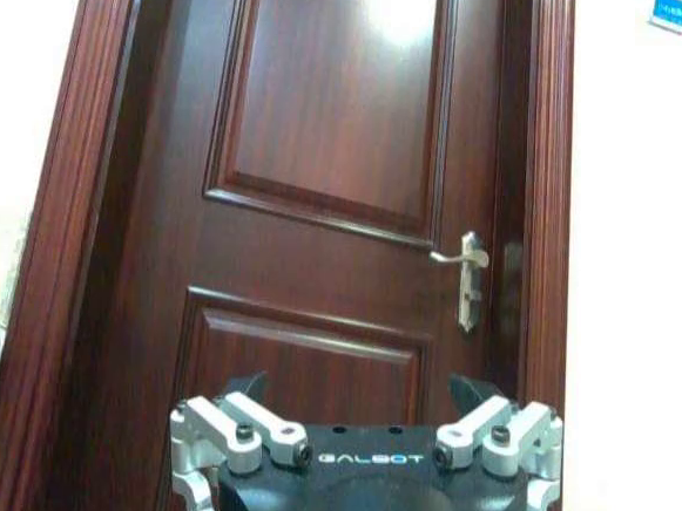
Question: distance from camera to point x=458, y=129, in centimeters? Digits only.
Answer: 79.6

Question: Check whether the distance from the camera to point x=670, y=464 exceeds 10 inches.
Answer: Yes.

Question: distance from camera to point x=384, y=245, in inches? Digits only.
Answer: 28.8

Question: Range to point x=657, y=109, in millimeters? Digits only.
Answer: 766

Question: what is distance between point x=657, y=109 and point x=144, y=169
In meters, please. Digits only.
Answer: 0.983

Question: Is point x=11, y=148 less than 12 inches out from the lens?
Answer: No.

